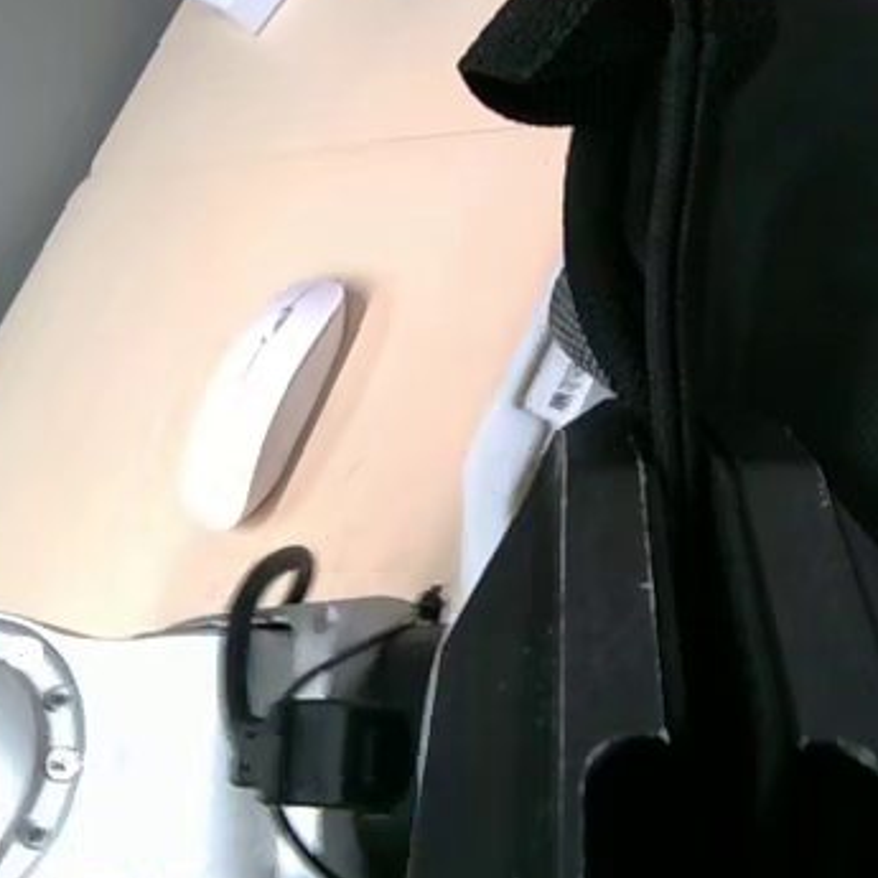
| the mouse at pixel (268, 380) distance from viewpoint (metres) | 0.379 |
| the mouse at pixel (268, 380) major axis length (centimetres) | 10.3 |
